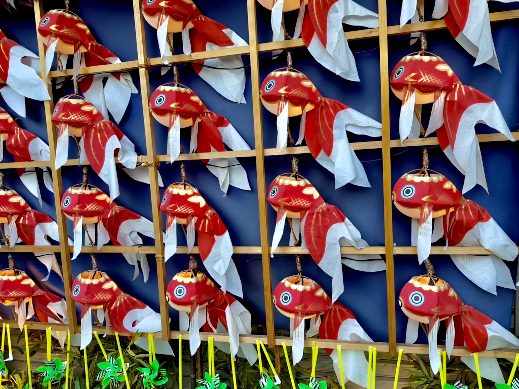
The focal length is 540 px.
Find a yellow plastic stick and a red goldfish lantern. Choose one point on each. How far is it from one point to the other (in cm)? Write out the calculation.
Yellow plastic stick: at (270, 364), depth ~ 160.5 cm
Red goldfish lantern: at (446, 111), depth ~ 145.3 cm
Difference in the image plane ~ 86.4 cm
Depth difference = 160.5 - 145.3 = 15.2 cm
Straight-line distance = sqrt(difference in the image plane**2 + depth difference**2) = sqrt(86.4**2 + 15.2**2) = 87.7 cm
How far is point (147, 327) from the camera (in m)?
1.71
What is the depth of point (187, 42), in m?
1.63
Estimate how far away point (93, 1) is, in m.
1.73
